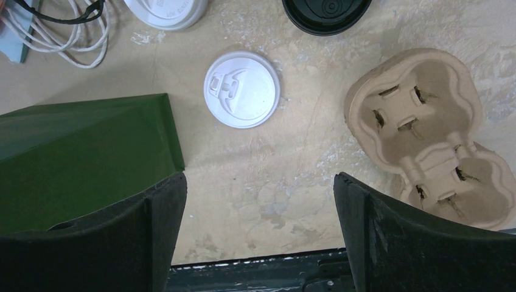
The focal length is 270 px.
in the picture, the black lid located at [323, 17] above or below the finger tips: above
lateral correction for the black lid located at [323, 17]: 5.8 cm to the right
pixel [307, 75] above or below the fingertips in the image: above
